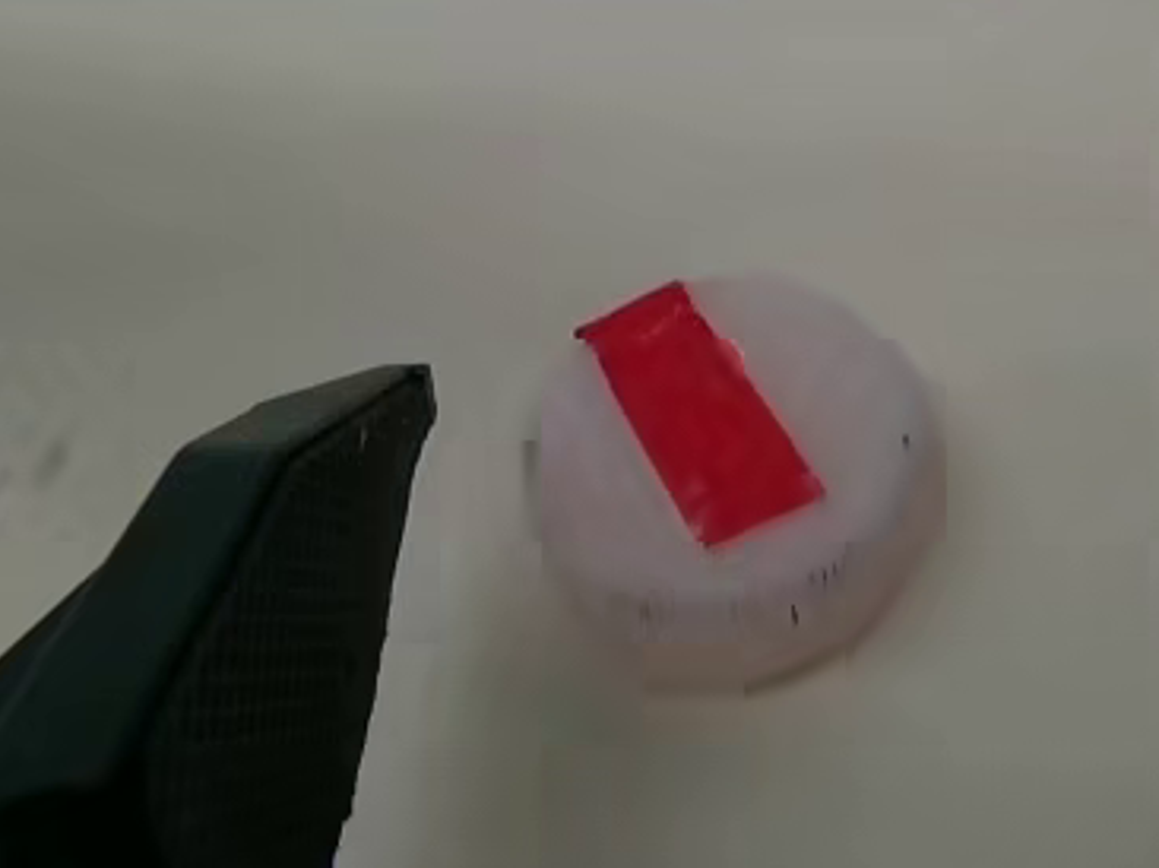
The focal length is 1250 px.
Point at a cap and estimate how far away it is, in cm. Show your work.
Position in the image: (739, 473)
Opposite edges: (553, 566), (918, 383)
Span in pixels = √((918 - 553)² + (566 - 383)²) = 408 px
True span ≈ 3.7 cm
Distance from the camera = focal length · true span / span in pixels = 1250 · 3.7 / 408 = 11.3 cm
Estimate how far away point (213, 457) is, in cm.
7.4
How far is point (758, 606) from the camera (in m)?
0.102
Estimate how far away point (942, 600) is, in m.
0.110
